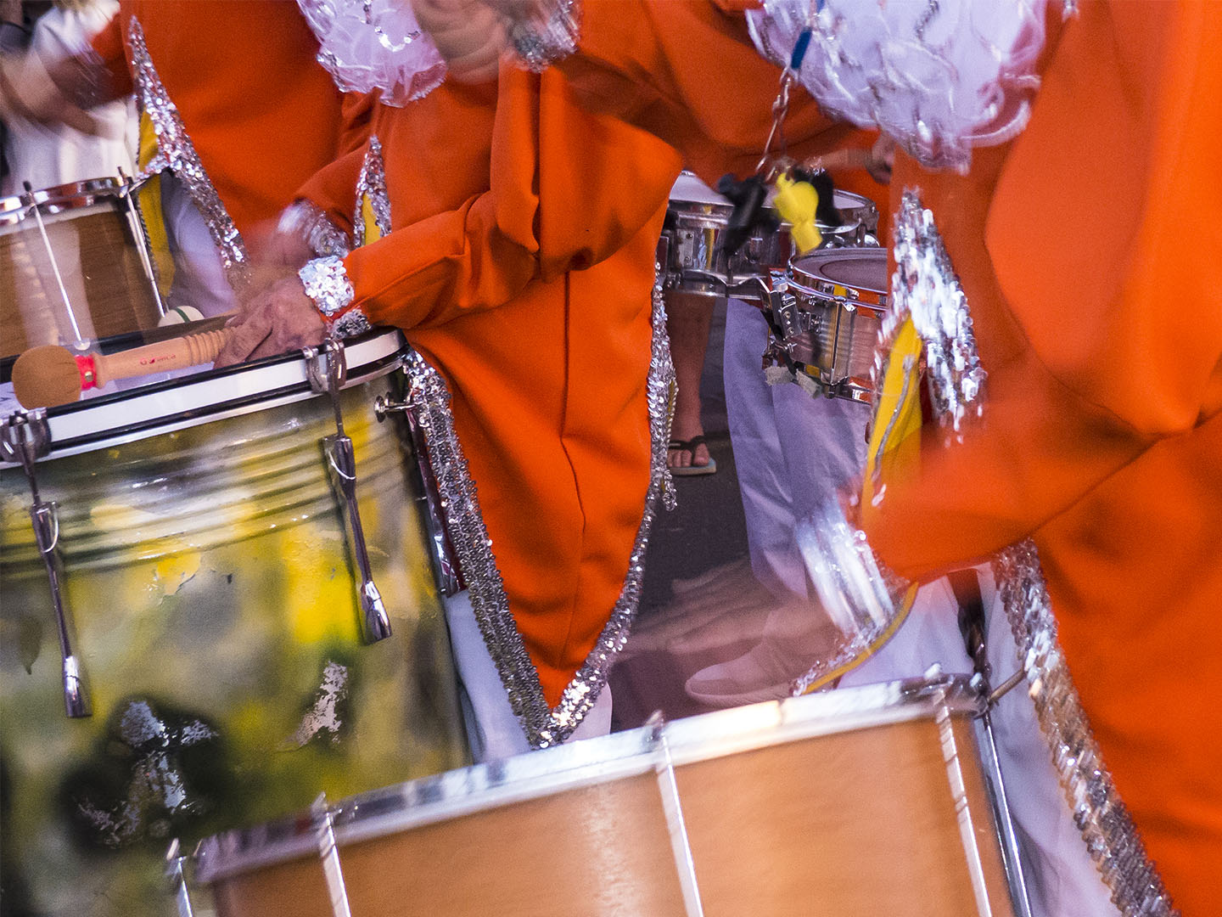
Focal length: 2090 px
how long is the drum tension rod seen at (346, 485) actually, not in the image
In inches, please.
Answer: 11.8 inches
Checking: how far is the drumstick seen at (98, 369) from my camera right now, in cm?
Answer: 203.6 centimeters
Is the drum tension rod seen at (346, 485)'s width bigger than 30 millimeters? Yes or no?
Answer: No
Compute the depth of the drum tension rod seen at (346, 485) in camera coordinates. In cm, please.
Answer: 207.2 centimeters
